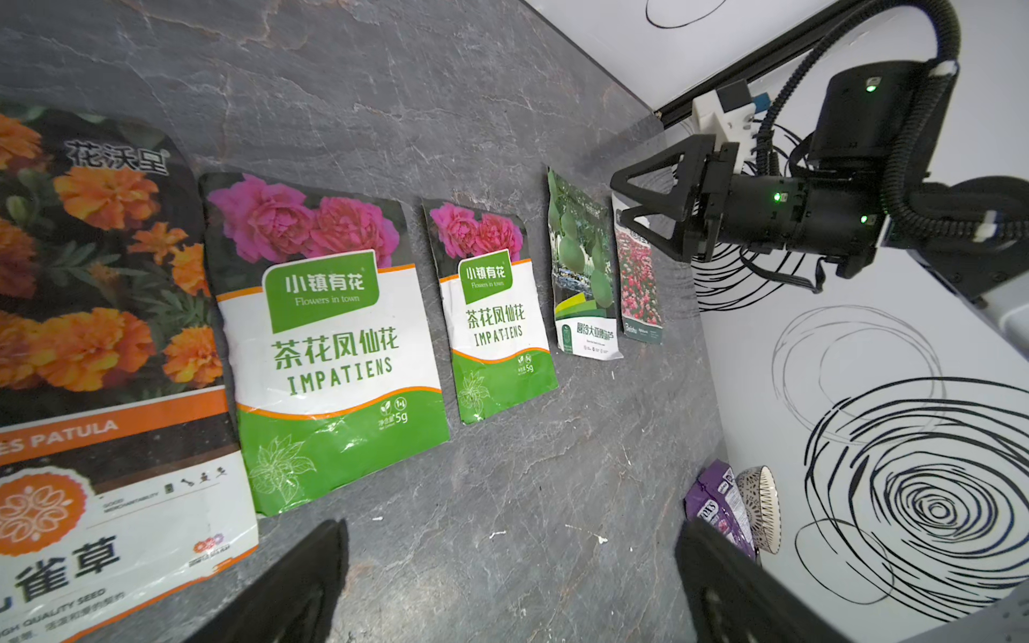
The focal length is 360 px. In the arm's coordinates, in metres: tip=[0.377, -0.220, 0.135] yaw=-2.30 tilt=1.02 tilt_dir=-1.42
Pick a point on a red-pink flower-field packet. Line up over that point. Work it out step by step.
Red-pink flower-field packet: at (316, 289)
Going straight down, the gripper lands at: (331, 480)
Error right in the image ~ -0.019 m
Error up in the image ~ 0.089 m
Image right, in the arm's axes = (cos(yaw), sin(yaw)) = (cos(-2.30), sin(-2.30)) = (-0.666, -0.746)
Image up, in the arm's axes = (-sin(yaw), cos(yaw)) = (0.746, -0.666)
Move = error right * image right + error up * image up = -0.019 * (-0.666, -0.746) + 0.089 * (0.746, -0.666) = (0.079, -0.045) m
New position = tip + move = (0.377, -0.220) + (0.079, -0.045) = (0.456, -0.265) m
Distance to move = sqrt(0.079**2 + (-0.045)**2) = 0.091 m
Lined up before the move (within 0.02 m)? 0.091 >= 0.02, so no
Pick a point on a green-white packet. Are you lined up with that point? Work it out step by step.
Green-white packet: at (501, 360)
Going straight down, the gripper lands at: (331, 480)
Error right in the image ~ 0.114 m
Error up in the image ~ 0.068 m
Image right, in the arm's axes = (cos(yaw), sin(yaw)) = (cos(-2.30), sin(-2.30)) = (-0.666, -0.746)
Image up, in the arm's axes = (-sin(yaw), cos(yaw)) = (0.746, -0.666)
Move = error right * image right + error up * image up = 0.114 * (-0.666, -0.746) + 0.068 * (0.746, -0.666) = (-0.025, -0.130) m
New position = tip + move = (0.377, -0.220) + (-0.025, -0.130) = (0.352, -0.350) m
Distance to move = sqrt((-0.025)**2 + (-0.130)**2) = 0.132 m
Lined up (within 0.02 m)? 0.132 >= 0.02, so no
